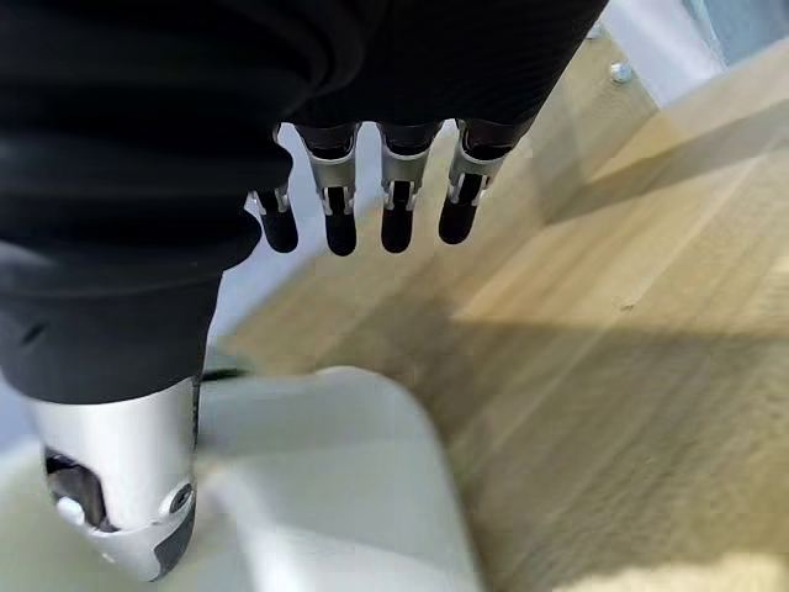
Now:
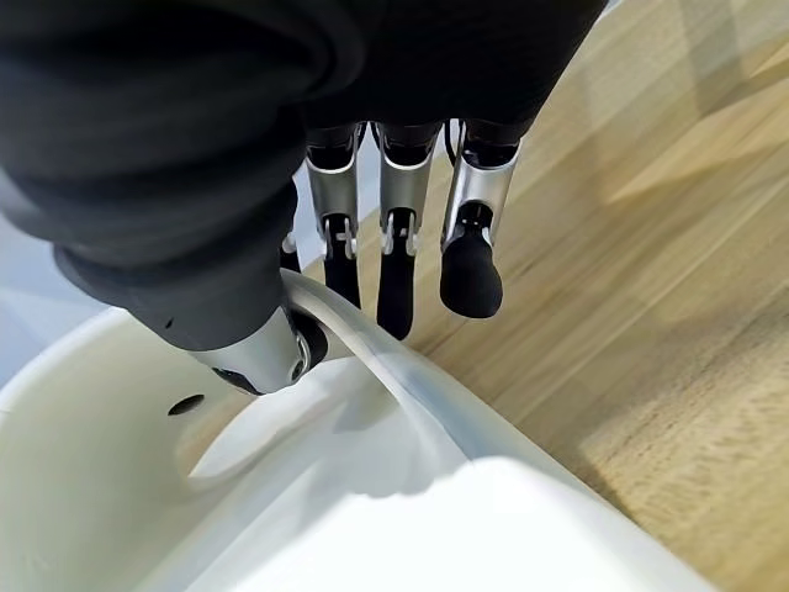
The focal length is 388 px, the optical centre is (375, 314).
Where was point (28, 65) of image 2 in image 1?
on the gripper
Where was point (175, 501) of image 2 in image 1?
out of view
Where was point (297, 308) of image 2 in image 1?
on the gripper
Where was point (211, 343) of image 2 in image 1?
on the gripper
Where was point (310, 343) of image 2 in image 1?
on the gripper
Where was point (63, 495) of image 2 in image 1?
out of view
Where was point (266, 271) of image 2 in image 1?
on the gripper
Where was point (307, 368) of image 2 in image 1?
on the gripper
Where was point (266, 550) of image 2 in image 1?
out of view
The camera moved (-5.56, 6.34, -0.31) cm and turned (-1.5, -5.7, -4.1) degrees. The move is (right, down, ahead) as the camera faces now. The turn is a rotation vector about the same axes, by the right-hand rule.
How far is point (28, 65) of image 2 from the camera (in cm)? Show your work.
Same point in image 1: it moves with the camera, so can't triangulate
Depth by eye: about 4.5 cm
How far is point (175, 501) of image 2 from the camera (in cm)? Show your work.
Same point in image 1: out of view, so can't triangulate
Depth by eye: about 18.7 cm
